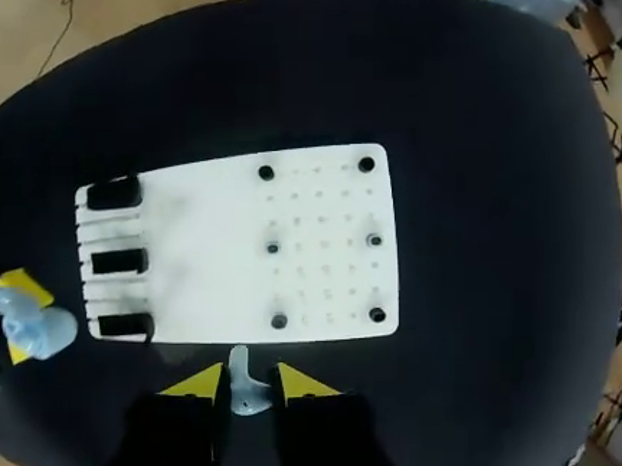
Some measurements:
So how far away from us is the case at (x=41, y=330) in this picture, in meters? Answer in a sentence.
Seen from the camera, the case at (x=41, y=330) lies at a depth of 0.108 meters.
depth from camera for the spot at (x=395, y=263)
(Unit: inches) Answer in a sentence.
The camera sees the spot at (x=395, y=263) at a depth of 9.5 inches.
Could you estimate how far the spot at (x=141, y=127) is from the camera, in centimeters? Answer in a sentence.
Seen from the camera, the spot at (x=141, y=127) lies at a depth of 24.7 centimeters.
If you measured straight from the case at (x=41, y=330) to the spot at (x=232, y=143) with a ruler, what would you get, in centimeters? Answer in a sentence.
The straight-line distance between the case at (x=41, y=330) and the spot at (x=232, y=143) is 20.5 centimeters.
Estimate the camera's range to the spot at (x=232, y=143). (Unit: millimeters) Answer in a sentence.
The spot at (x=232, y=143) has a depth from the camera of 248 millimeters.
